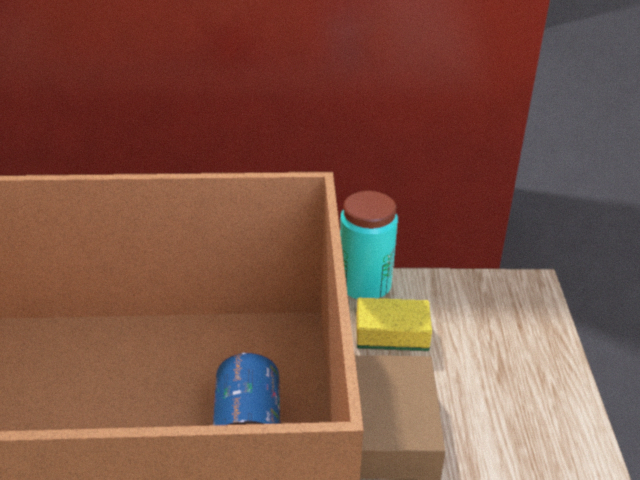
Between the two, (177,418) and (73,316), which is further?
(73,316)

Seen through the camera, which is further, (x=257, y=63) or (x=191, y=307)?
(x=257, y=63)

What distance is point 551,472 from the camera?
37.58 inches

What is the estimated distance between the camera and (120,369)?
106.3 cm

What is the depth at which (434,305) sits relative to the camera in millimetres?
1176

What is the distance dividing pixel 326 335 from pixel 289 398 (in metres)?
0.09

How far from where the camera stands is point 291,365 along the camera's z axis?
1075 mm

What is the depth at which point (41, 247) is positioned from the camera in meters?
1.07

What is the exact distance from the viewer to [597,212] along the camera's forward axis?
2.49 meters

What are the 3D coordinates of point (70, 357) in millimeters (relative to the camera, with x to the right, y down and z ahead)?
(-314, 148, 1078)

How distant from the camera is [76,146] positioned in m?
1.47

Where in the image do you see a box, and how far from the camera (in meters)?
(399, 418), 0.948 meters

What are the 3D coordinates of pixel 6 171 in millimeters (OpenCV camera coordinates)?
(-547, -120, 1495)

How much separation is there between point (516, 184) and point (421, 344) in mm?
1603

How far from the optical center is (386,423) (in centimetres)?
94.2

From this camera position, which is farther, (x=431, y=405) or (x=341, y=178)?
(x=341, y=178)

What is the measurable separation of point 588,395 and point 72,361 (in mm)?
641

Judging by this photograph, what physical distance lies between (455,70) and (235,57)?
0.36 m
